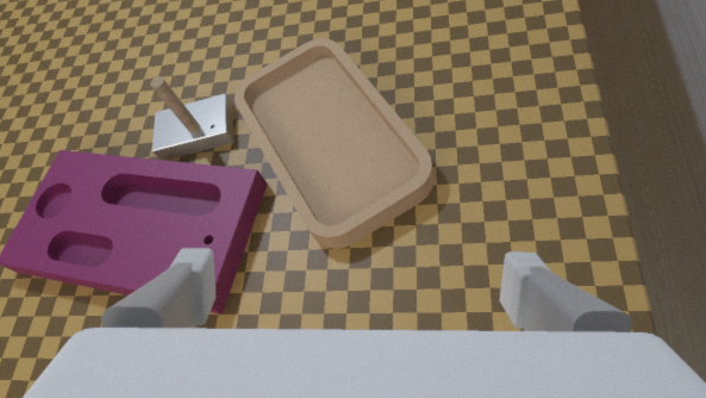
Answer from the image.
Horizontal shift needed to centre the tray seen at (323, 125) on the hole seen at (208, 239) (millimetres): 115
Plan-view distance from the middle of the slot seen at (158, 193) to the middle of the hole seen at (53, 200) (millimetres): 93
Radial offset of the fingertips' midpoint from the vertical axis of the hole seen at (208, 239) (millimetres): 160
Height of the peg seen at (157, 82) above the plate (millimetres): 57
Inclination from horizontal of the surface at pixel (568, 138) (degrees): 0
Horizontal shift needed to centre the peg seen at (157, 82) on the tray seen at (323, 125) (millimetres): 110
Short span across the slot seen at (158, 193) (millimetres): 27
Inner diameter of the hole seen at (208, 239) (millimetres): 7
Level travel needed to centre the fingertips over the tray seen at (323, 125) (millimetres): 181
